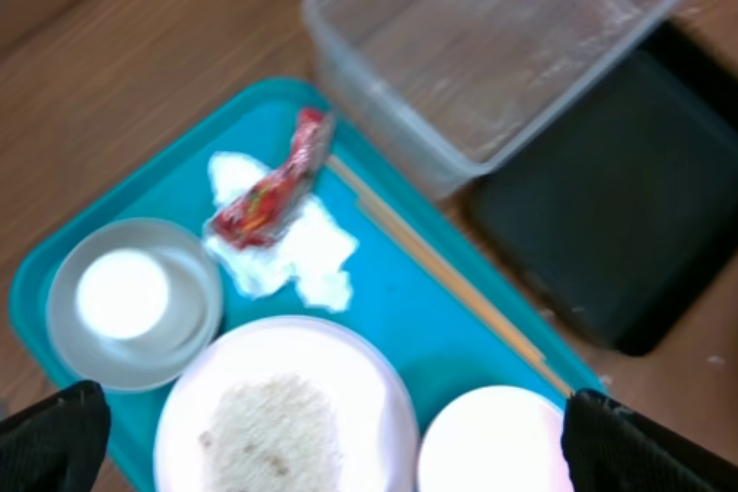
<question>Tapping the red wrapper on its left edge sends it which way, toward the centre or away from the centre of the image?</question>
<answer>Toward the centre.</answer>
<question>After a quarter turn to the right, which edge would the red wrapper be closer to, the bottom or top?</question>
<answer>Top.</answer>
